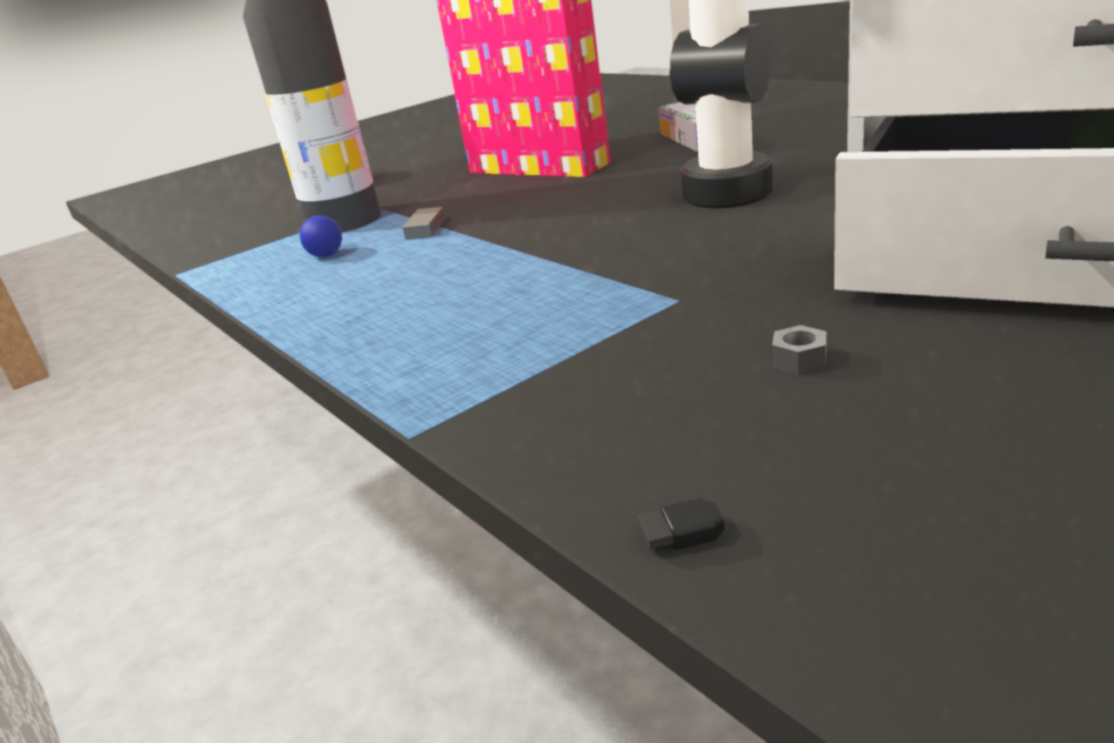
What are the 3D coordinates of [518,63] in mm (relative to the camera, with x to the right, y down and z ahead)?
(-45, -361, 976)

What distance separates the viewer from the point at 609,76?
159.7 centimetres

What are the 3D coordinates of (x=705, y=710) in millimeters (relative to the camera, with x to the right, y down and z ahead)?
(228, 521, 1281)

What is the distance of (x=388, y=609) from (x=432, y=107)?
0.959 meters

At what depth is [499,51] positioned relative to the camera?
98.3cm

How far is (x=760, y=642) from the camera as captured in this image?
341 mm

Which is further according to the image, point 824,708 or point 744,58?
point 744,58

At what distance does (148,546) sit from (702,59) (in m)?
1.670

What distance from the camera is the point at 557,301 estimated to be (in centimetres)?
68.0

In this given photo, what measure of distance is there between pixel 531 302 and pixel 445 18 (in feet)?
1.639

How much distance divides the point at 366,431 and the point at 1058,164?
0.465 meters

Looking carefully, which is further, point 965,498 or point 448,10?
point 448,10

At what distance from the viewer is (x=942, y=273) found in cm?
55.3

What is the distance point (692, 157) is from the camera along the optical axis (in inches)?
39.69

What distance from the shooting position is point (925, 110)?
551 mm

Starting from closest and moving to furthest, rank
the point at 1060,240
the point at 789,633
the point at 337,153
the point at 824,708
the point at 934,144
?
the point at 824,708
the point at 789,633
the point at 1060,240
the point at 934,144
the point at 337,153

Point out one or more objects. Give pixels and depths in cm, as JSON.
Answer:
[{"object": "ball", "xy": [320, 237], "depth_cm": 84.5}]

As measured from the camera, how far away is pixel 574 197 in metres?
0.933
